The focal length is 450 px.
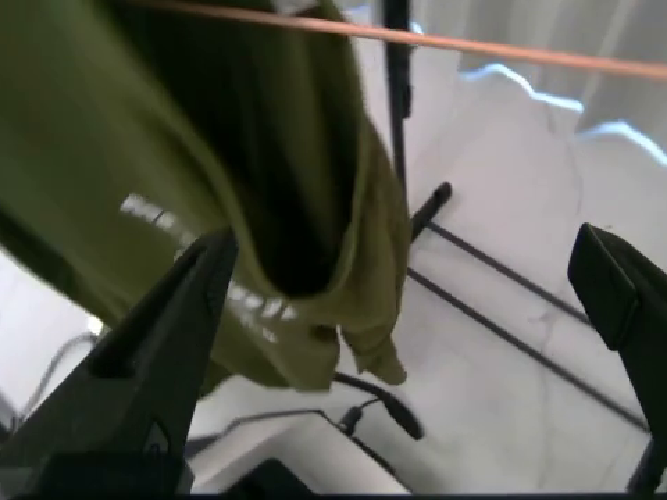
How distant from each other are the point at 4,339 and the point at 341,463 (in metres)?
0.97

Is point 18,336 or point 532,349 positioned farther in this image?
point 18,336

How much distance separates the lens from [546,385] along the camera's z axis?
955mm

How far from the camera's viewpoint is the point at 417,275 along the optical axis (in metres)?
1.12

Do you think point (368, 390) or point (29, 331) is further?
point (29, 331)

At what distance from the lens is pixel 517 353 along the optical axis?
99.6 cm

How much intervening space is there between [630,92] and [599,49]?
0.14 metres

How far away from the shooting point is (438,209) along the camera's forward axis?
1.19 metres

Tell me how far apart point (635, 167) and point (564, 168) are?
0.633 ft

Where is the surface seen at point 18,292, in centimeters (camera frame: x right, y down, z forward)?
(-83.8, 11.3, 125.5)

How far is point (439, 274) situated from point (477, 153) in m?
0.40

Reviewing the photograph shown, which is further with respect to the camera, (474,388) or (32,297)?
(32,297)

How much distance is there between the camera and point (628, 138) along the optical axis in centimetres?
120.5

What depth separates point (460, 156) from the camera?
1.27 m

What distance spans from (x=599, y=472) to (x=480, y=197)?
702 millimetres

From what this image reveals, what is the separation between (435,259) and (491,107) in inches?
21.66

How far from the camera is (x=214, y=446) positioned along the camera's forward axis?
2.588ft

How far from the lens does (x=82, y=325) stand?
118.4cm

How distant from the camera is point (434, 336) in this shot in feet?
3.44

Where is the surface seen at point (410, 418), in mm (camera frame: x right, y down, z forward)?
(170, 370, 968)

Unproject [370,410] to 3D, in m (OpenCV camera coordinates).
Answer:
(0.083, 0.358, 0.994)
